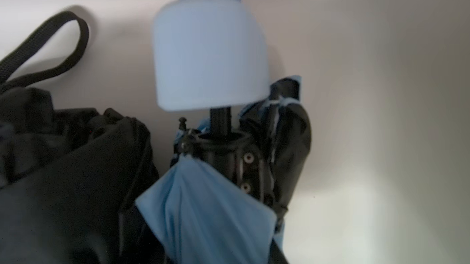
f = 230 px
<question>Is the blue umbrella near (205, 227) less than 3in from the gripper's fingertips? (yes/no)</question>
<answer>Yes</answer>
